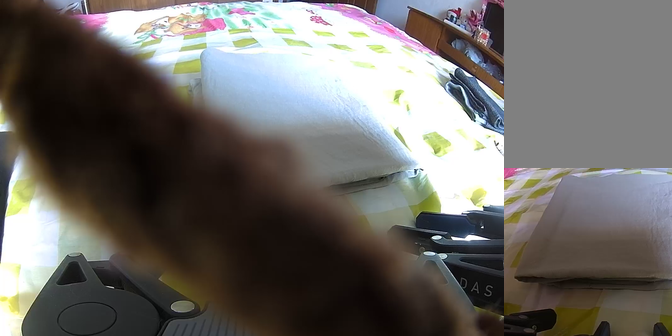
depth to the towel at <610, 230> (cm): 25
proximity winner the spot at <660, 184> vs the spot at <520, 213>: spot at <660, 184>
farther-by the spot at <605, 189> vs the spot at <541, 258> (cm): 8
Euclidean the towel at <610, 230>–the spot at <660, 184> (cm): 14
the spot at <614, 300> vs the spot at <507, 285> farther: spot at <507, 285>
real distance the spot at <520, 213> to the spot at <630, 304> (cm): 34
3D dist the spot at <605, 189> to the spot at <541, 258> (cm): 16
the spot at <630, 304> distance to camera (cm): 19
